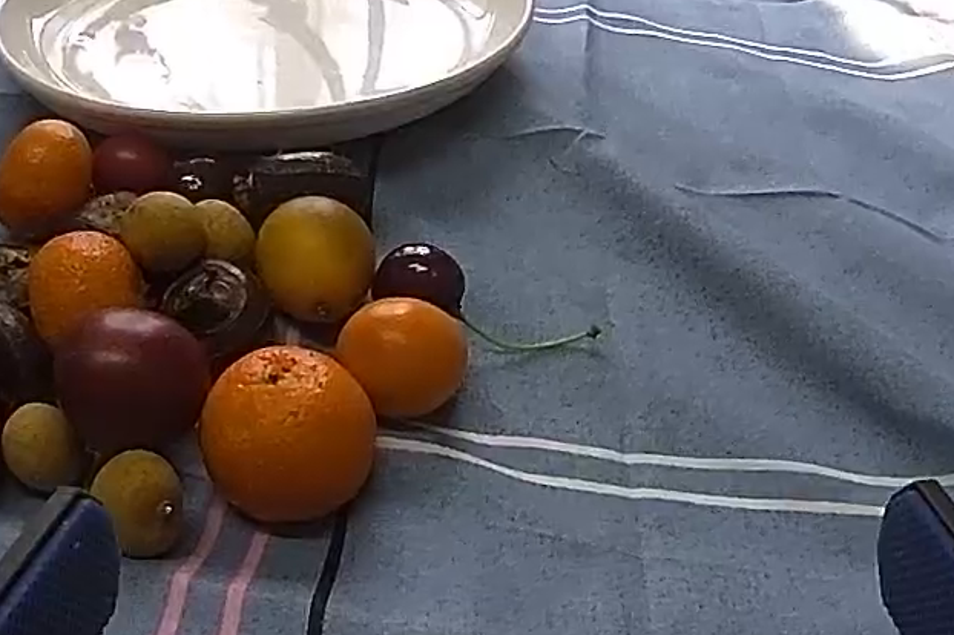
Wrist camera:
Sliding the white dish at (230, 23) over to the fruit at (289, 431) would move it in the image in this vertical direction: down.
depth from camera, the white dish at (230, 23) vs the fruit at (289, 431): farther
